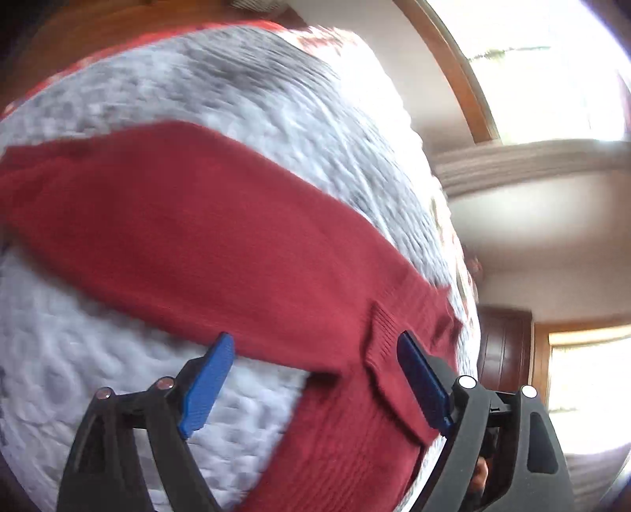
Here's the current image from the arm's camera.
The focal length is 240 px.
Which one is closer to the lens, the spot at [484, 172] or the spot at [375, 327], in this image?
Looking at the spot at [484, 172] and the spot at [375, 327], the camera sits closer to the spot at [375, 327].
Need depth of the spot at [228, 175] from the camera.
Relative to the camera, the spot at [228, 175] sits at a depth of 146 mm.
How much extra depth does the spot at [482, 202] have over the spot at [335, 121]?
Compared with the spot at [335, 121], the spot at [482, 202] is farther from the lens by 1204 mm.
Find the depth of the spot at [419, 198].
The range from the camera to the spot at [419, 198] is 366 mm.
How far away does the spot at [128, 186] sit from the point where this was shot?
The camera sees the spot at [128, 186] at a depth of 102 mm.
